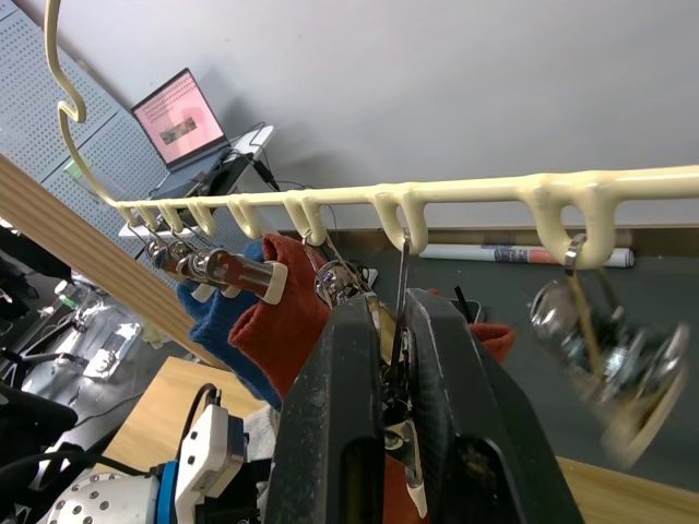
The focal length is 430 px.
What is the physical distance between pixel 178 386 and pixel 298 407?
634mm

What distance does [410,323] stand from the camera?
0.293ft

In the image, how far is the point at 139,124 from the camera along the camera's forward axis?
1.461 metres

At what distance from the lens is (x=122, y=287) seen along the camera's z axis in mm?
417

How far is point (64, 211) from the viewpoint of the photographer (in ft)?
1.264

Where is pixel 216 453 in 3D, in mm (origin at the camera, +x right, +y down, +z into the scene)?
(-74, 108, 235)

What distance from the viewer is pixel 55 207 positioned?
38.0 centimetres

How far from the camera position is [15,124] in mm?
1303

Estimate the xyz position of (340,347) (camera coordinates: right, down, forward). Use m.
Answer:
(-0.002, 0.015, 0.071)

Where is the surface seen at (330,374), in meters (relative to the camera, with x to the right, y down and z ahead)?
(-0.003, 0.018, 0.066)

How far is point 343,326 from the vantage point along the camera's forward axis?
77mm

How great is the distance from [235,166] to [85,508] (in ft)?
3.282

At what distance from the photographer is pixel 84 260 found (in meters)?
0.394

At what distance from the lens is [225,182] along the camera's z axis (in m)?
1.151
